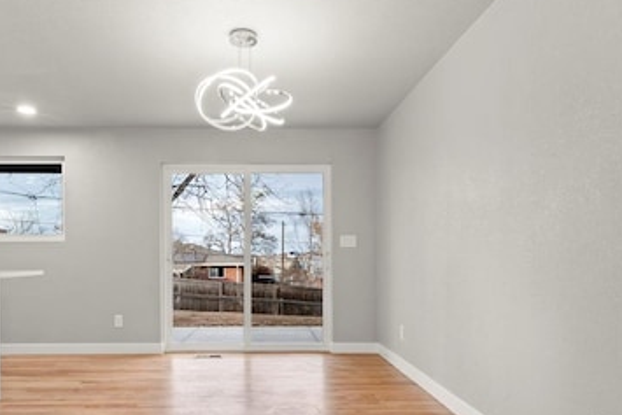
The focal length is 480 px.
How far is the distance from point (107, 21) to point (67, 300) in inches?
130

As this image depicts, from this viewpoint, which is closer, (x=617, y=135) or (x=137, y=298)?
(x=617, y=135)

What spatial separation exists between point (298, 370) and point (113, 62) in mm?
3029

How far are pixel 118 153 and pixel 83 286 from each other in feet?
5.05

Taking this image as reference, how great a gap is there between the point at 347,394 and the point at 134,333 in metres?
2.70

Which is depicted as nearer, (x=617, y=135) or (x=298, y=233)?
(x=617, y=135)

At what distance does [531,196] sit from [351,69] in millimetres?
1882

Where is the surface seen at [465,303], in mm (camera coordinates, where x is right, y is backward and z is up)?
(972, -3121, -637)

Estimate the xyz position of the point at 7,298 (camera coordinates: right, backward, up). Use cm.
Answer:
(-335, -483, -100)

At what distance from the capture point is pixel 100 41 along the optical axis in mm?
3195

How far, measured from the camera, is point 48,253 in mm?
5007

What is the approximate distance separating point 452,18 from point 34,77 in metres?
3.14

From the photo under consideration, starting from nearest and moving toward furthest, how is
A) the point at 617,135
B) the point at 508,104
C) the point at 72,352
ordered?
the point at 617,135 → the point at 508,104 → the point at 72,352

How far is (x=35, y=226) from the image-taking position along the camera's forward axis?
5.11 m

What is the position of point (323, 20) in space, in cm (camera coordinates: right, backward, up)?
(5, -305, 111)

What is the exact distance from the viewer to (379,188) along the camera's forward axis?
5.39 metres

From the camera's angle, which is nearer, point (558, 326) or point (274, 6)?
point (558, 326)

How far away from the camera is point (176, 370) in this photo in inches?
165

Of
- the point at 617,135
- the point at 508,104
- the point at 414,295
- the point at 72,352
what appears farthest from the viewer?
the point at 72,352

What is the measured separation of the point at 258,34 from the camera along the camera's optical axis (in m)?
3.18

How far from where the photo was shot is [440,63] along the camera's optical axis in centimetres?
370

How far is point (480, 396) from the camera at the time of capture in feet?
9.28

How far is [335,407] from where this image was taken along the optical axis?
10.5 ft
